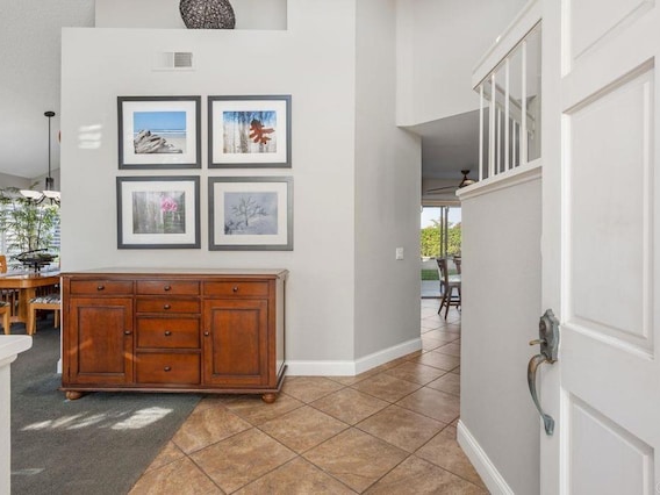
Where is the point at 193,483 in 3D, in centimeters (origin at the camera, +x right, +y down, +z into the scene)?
(-68, 119, 176)

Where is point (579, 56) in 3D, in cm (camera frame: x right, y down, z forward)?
(61, -46, 82)

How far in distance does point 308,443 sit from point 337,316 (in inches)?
48.2

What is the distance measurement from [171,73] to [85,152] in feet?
3.49

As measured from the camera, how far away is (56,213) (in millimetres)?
7004

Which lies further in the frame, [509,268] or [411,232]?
[411,232]

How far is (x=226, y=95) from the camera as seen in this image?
317 centimetres

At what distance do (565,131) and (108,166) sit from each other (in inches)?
140

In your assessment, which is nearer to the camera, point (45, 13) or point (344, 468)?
point (344, 468)

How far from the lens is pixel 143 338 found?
8.69ft

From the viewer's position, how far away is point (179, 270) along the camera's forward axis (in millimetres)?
2930

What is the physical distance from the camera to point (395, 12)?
3.55 meters

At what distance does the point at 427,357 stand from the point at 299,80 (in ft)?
9.88

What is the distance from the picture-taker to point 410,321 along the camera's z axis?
3.76 meters

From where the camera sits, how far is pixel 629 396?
0.66 m

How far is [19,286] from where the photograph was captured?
4486 millimetres

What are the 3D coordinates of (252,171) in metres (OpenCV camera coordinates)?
(-0.70, -0.69, 3.17)

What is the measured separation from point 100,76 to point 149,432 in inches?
120

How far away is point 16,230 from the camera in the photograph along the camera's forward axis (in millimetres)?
6558

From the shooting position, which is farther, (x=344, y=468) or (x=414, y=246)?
(x=414, y=246)

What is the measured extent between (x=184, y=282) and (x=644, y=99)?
2672mm

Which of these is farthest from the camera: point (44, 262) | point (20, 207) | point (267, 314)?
point (20, 207)

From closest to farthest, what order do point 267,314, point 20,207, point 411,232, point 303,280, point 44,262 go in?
point 267,314 < point 303,280 < point 411,232 < point 44,262 < point 20,207
